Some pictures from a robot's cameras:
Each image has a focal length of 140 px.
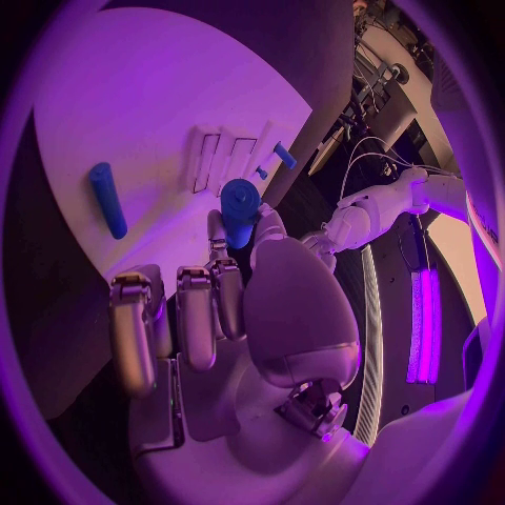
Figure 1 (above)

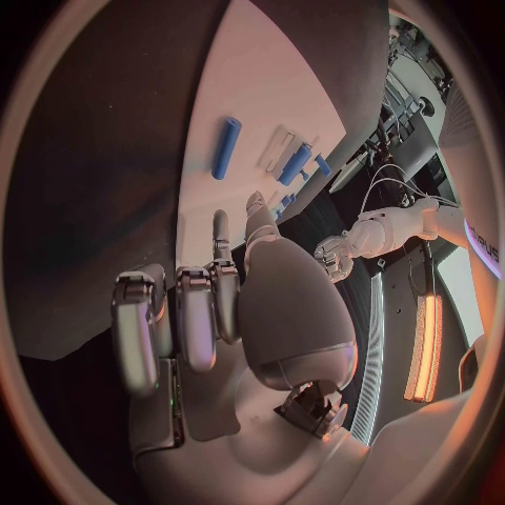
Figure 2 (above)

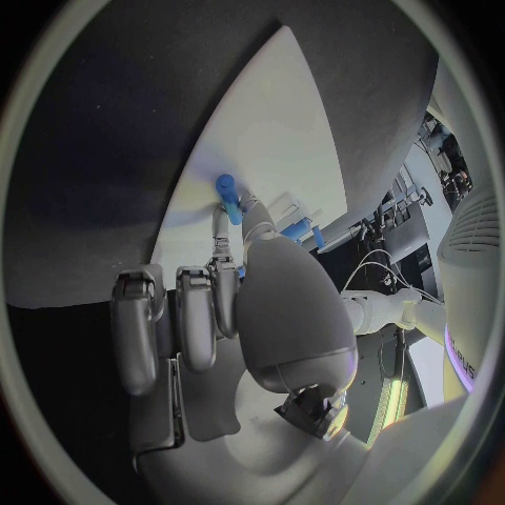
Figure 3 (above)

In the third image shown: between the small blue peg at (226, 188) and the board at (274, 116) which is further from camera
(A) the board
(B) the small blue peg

B

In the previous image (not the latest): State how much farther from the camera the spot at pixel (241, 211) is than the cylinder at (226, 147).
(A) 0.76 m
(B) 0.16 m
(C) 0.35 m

B

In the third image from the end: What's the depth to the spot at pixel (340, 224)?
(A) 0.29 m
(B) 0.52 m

A

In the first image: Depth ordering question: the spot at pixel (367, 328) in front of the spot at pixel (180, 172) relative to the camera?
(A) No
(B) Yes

A

